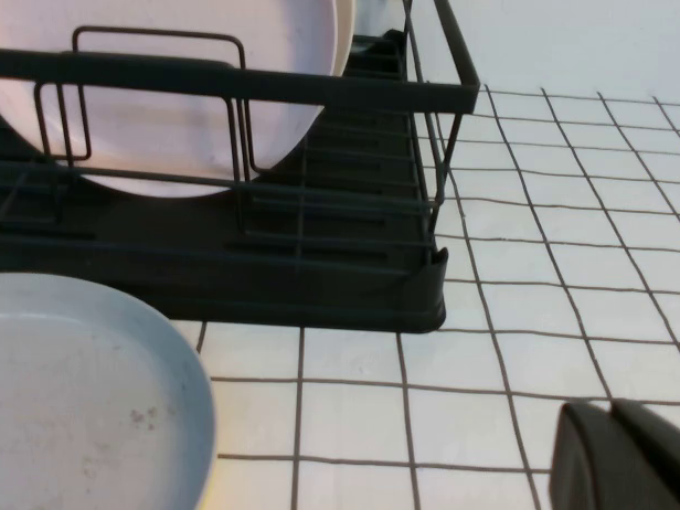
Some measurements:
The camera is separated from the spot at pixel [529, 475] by 12.0 inches.
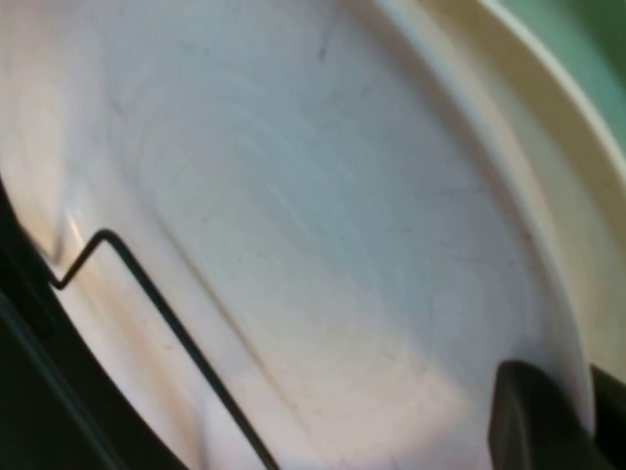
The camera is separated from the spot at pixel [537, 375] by 4.2 inches.
